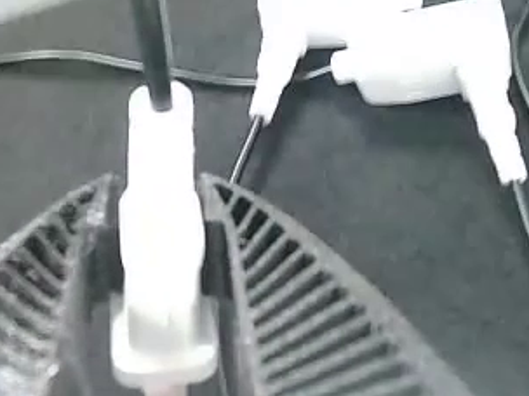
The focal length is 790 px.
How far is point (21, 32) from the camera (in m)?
0.318
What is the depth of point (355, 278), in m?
0.104
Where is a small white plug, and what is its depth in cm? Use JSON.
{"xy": [162, 329], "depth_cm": 11.9}
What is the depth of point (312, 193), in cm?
25.7
